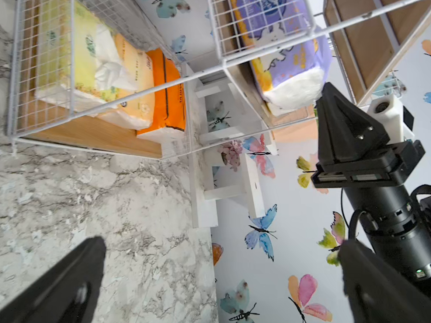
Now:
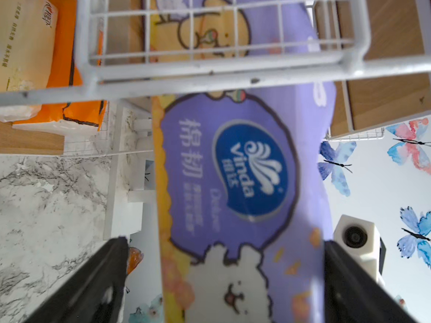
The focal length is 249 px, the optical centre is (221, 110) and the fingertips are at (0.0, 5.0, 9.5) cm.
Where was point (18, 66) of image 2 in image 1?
[140, 95]
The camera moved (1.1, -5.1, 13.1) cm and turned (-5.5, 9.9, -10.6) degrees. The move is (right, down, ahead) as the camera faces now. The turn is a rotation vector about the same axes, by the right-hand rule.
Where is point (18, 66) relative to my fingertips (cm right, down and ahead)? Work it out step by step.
Match in image 1: (140, 95)
Lens distortion: small
With the camera's turn undone = (140, 95) rotated by (5.5, -9.9, 10.6) degrees = (95, 49)
Disparity in x = 95 - 18 = 77 px
Pixels from centre = 95 - 221 = -126 px
Depth = (focal length × move right - pixels from centre × move ahead) / disparity = (249 × 1.1 - (-126) × 13.1) / 77 = (273.9 - (-1650.6)) / 77 = 1924.5 / 77 = 25.0 cm
Right of the camera ≈ -20.5 cm
Down from the camera ≈ -4.2 cm
From the fingertips = (right, down, depth) - fingertips = (-20.5, -4.2, 25.0) - (0.0, 5.0, 9.5) = (-20.5, -9.2, 15.5) cm
Between the fingers? no
